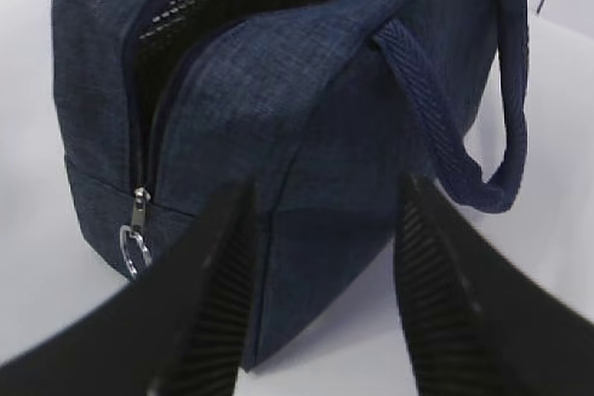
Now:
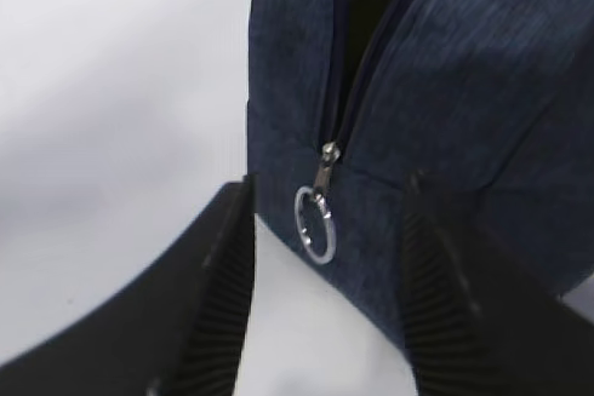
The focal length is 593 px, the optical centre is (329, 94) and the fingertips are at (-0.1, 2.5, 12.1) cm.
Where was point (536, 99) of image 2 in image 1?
[288, 148]
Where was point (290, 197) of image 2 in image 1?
[115, 234]
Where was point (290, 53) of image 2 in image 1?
[94, 116]
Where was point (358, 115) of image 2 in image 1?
[158, 165]
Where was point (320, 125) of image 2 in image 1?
[129, 173]
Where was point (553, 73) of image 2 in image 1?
[293, 129]
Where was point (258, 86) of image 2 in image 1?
[71, 144]
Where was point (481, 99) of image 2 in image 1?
[249, 150]
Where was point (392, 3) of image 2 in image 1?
[171, 75]
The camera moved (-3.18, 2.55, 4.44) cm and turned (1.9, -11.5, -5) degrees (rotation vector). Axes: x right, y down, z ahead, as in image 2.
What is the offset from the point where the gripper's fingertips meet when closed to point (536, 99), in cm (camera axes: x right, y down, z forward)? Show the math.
Match in image 1: (288, 148)
Lens distortion: small
Corrected for the turn = (288, 148) rotated by (-1.9, 11.5, 5) degrees = (402, 170)
Parallax in x = 402 - 536 = -134 px
Pixels from centre = 402 - 329 = 73 px
Depth = (focal length * move right - pixels from centre * move ahead) / parallax = (593 * (-3.18) - 73 * 4.44) / (-134) = (-1885.74 - 324.12) / (-134) = -2209.86 / (-134) = 16.5 cm
Right of the camera = (x - centre x) * depth / focal length = (536 - 329) * 16.5 / 593 = 5.8 cm
Down from the camera = (y - centre y) * depth / focal length = (99 - 94) * 16.5 / 593 = 0.1 cm
Offset = (right, down, depth) - fingertips = (5.8, 0.1, 16.5) - (-0.1, 2.5, 12.1) = (5.9, -2.4, 4.4) cm
Between the fingers? no
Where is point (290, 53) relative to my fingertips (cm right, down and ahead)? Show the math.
Match in image 1: (94, 116)
Lens distortion: small
Corrected for the turn = (94, 116) rotated by (-1.9, 11.5, 5) degrees = (221, 120)
Parallax in x = 221 - 290 = -69 px
Pixels from centre = 221 - 329 = -108 px
Depth = (focal length * move right - pixels from centre * move ahead) / parallax = (593 * (-3.18) - (-108) * 4.44) / (-69) = (-1885.74 - (-479.52)) / (-69) = -1406.22 / (-69) = 20.4 cm
Right of the camera = (x - centre x) * depth / focal length = (290 - 329) * 20.4 / 593 = -1.3 cm
Down from the camera = (y - centre y) * depth / focal length = (53 - 94) * 20.4 / 593 = -1.4 cm
Offset = (right, down, depth) - fingertips = (-1.3, -1.4, 20.4) - (-0.1, 2.5, 12.1) = (-1.2, -3.9, 8.3) cm
Between the fingers? no
